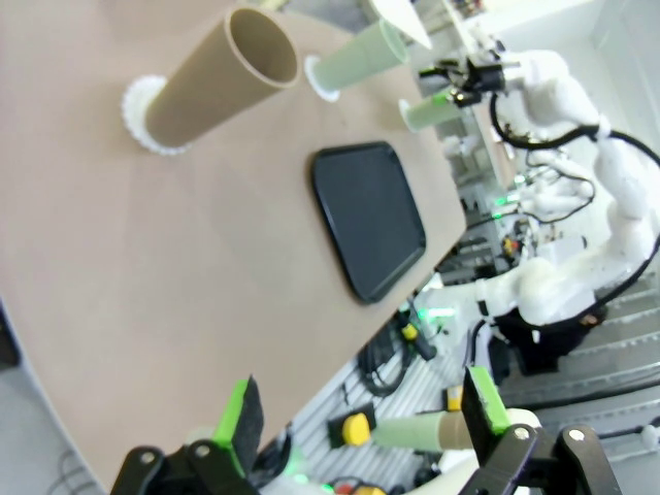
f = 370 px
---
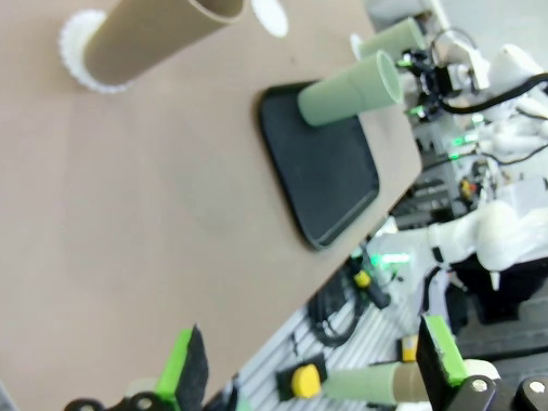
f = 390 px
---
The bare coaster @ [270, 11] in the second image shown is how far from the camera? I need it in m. 0.654 metres.
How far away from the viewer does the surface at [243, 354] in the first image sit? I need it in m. 0.438 metres.
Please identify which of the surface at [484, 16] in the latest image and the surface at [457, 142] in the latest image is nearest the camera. The surface at [457, 142] in the latest image.
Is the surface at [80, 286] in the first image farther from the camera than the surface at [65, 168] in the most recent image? No.
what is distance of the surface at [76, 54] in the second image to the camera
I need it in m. 0.345 metres.
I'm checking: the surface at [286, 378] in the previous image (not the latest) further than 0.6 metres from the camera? No.
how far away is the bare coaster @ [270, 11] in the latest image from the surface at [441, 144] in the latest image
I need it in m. 2.182 metres.
